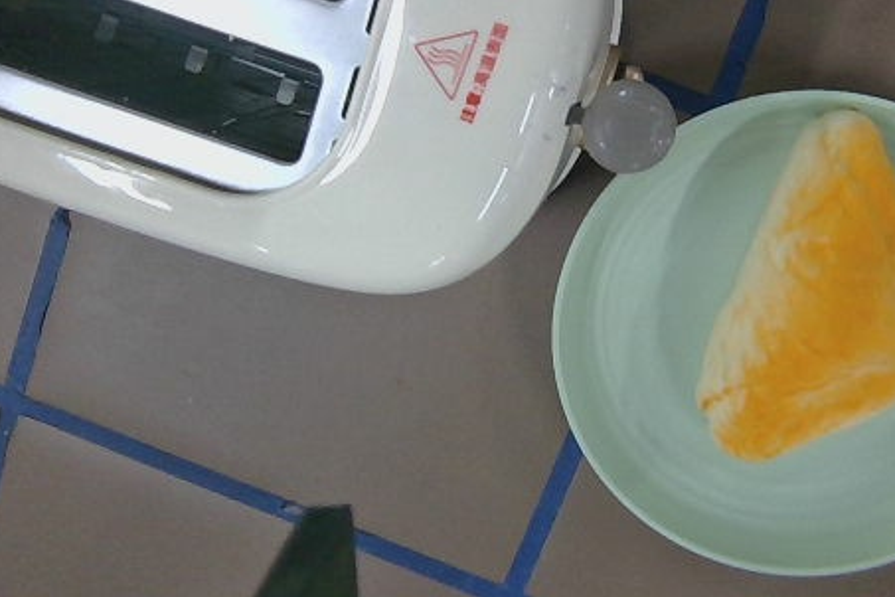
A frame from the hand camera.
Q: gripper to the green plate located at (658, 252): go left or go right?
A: From the hand's current position, the green plate located at (658, 252) is to the right.
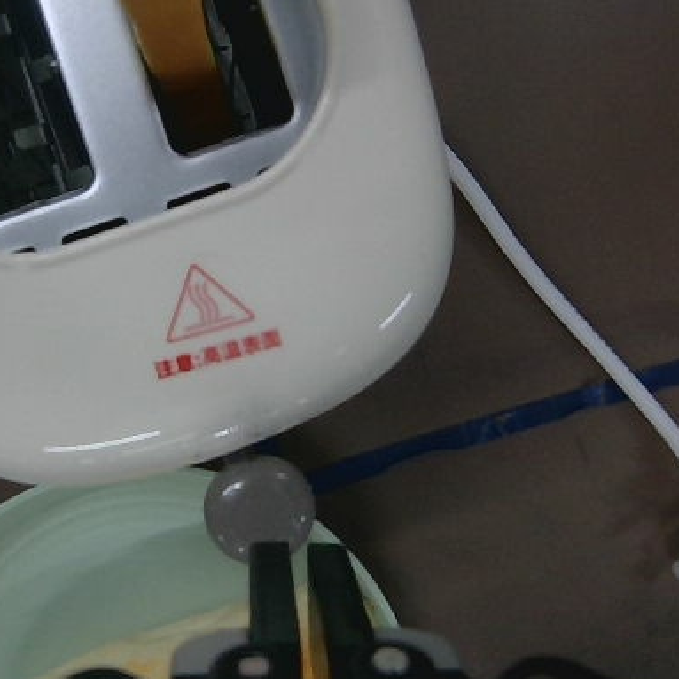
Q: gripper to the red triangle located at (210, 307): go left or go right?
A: From the hand's current position, the red triangle located at (210, 307) is to the left.
